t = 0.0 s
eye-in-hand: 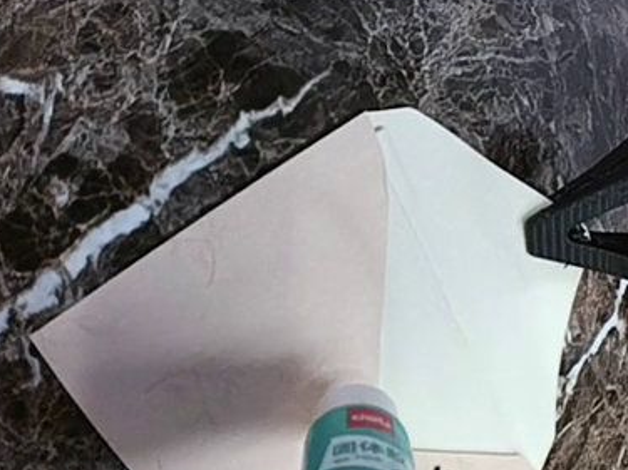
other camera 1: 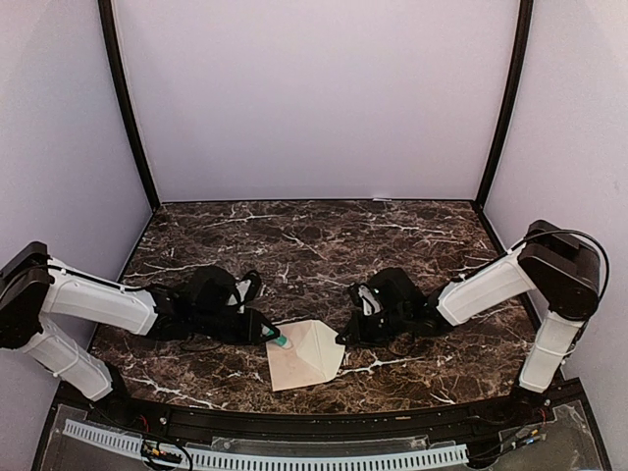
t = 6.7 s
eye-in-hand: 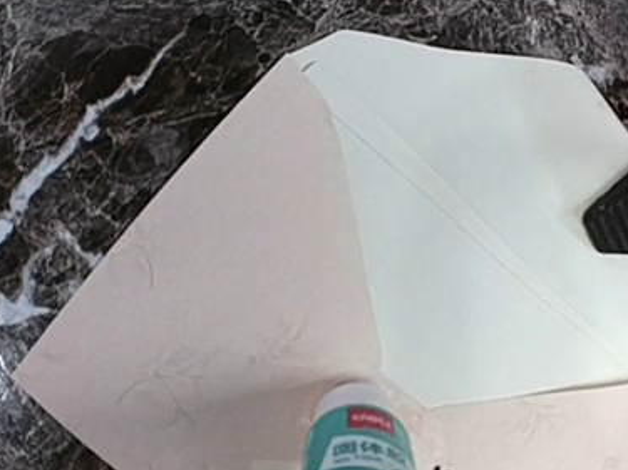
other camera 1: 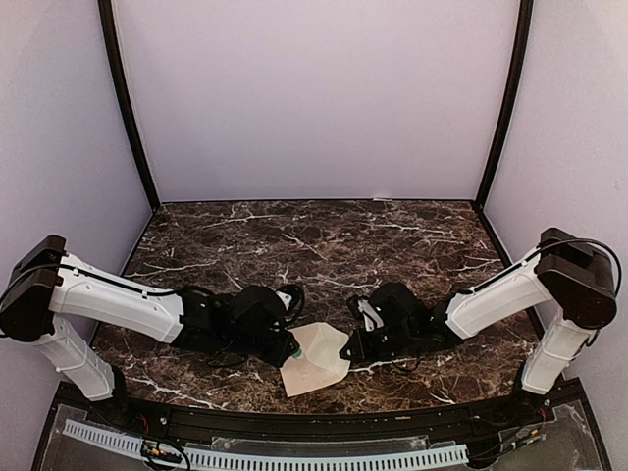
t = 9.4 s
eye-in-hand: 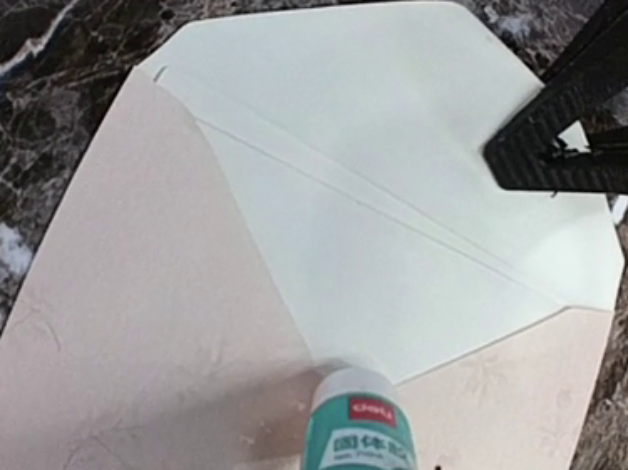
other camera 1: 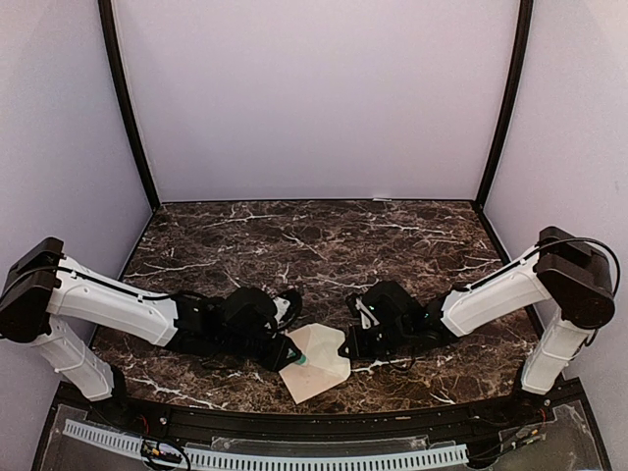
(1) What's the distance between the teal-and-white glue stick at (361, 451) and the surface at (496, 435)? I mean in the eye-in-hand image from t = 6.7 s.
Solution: 67 mm.
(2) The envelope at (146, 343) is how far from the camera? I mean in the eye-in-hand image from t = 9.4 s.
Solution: 128 mm.
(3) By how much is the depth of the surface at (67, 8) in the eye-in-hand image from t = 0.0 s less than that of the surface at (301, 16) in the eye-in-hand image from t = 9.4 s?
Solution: 29 mm.
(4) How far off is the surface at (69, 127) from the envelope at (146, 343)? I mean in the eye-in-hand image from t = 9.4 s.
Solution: 55 mm.
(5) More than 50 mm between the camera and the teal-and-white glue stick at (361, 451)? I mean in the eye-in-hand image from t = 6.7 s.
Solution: Yes.
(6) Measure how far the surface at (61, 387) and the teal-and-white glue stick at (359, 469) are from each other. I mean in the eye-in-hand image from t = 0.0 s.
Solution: 68 mm.
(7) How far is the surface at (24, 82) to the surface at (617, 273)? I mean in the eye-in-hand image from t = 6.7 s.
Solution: 180 mm.
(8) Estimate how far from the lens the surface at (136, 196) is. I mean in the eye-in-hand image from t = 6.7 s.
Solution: 141 mm.
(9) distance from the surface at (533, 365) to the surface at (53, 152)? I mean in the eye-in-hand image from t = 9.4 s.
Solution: 142 mm.
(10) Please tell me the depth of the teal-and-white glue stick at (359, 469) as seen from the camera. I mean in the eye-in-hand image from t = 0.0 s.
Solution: 92 mm.
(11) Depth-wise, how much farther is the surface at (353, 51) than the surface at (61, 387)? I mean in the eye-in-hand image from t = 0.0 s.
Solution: 54 mm.
